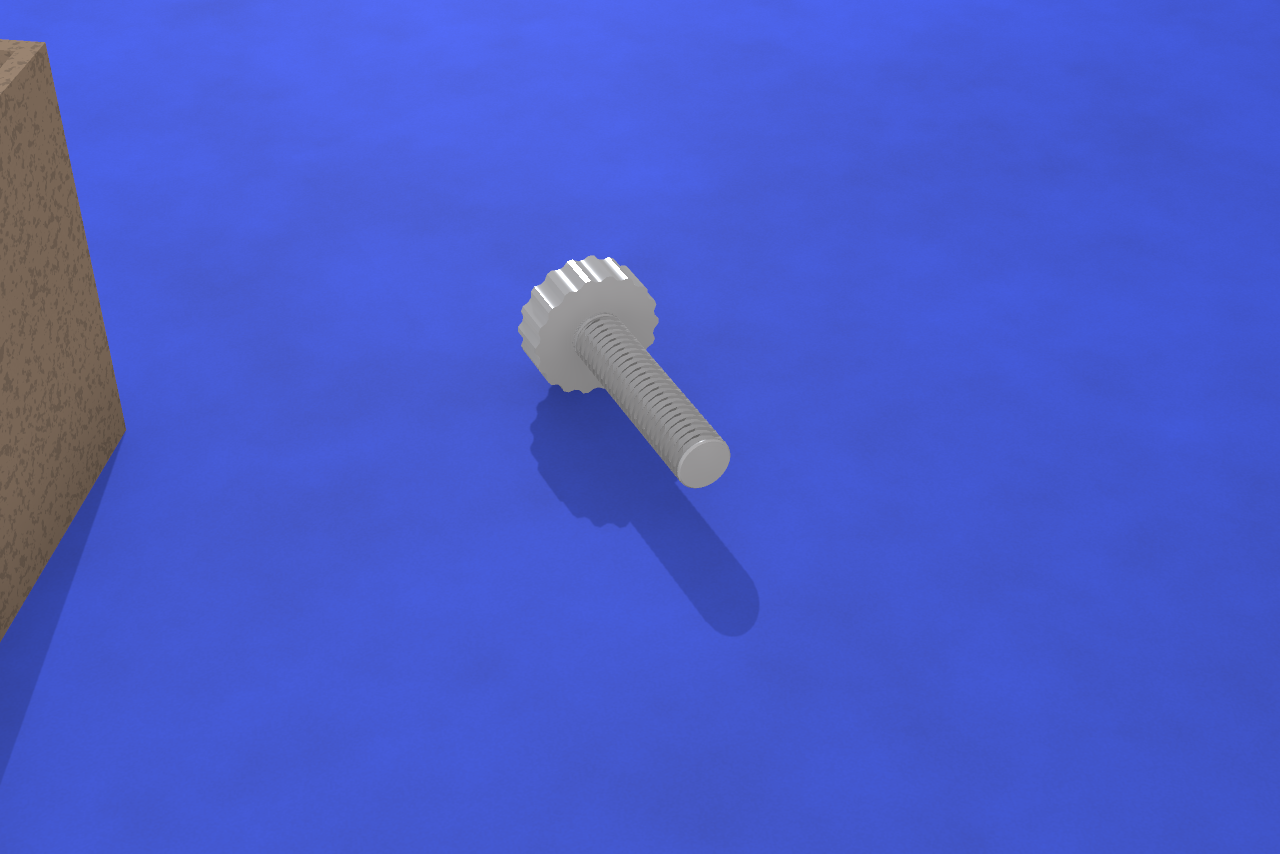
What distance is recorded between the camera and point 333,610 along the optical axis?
0.501 m

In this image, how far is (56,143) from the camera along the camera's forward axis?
1.636 ft

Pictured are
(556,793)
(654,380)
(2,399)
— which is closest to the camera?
(556,793)

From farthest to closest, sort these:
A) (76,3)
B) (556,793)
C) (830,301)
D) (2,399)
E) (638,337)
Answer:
(76,3) → (830,301) → (638,337) → (2,399) → (556,793)

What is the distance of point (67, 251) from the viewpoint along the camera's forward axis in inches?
20.11

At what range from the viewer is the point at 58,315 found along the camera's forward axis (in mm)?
509

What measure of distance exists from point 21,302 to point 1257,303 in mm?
360

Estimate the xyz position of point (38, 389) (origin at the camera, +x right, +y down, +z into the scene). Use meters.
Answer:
(-0.151, -0.009, 0.501)

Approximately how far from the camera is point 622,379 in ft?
1.766

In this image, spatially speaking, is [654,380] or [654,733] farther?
[654,380]

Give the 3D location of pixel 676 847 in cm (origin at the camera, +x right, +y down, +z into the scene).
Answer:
(0.8, 9.3, 44.0)

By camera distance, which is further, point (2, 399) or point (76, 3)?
point (76, 3)

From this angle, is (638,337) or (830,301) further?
(830,301)

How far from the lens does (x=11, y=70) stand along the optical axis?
0.476 m

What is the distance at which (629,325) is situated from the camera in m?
0.565

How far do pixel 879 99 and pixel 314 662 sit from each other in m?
0.328

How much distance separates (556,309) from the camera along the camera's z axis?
550 millimetres

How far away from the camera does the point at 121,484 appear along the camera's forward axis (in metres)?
0.541

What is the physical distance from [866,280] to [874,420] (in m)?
0.071

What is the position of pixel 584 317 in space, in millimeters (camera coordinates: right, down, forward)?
(-15, -31, 556)

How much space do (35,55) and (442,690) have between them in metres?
0.183

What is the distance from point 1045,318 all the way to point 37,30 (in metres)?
0.403

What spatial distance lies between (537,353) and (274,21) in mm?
271
